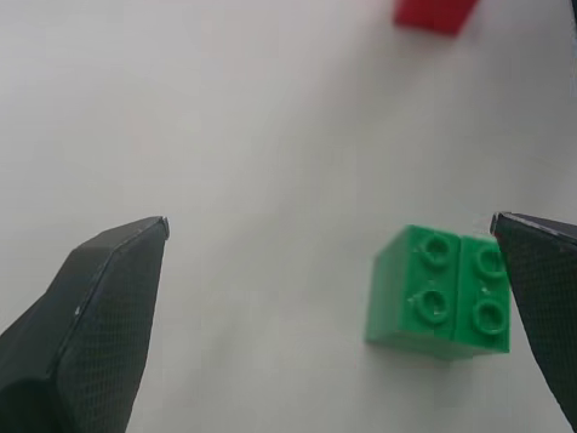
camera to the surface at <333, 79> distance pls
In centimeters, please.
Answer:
19.2 cm
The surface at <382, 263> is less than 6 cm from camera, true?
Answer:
no
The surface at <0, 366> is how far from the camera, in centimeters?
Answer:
5.8 cm
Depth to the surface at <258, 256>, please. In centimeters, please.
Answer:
16.0 cm
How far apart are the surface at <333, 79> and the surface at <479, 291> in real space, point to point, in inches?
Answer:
4.0 in
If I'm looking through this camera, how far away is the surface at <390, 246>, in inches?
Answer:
6.1 in
